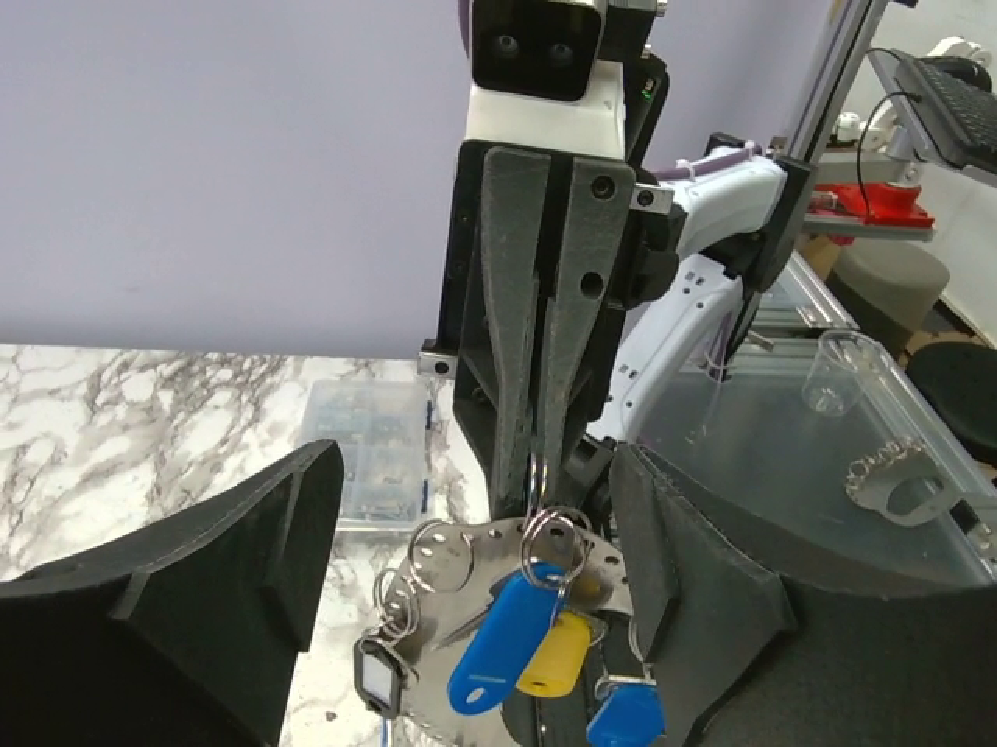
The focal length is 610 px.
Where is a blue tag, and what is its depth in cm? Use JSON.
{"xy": [486, 676], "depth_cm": 16.9}
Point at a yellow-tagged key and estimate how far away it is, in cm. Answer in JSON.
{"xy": [552, 673], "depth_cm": 18.1}
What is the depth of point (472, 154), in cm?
21.0
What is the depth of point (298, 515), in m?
0.117
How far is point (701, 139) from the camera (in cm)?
67.6
